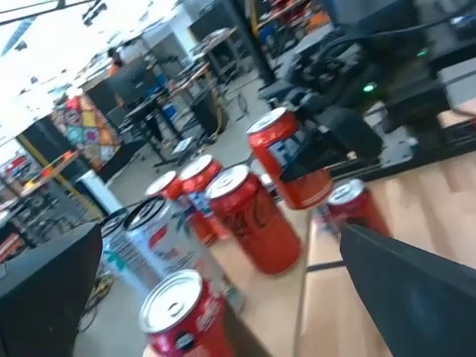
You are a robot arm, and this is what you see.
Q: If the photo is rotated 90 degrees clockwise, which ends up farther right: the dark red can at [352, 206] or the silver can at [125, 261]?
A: the dark red can
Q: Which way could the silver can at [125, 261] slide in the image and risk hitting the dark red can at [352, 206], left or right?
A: right
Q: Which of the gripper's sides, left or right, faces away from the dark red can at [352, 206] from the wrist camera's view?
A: left
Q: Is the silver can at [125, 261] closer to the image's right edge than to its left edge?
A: no
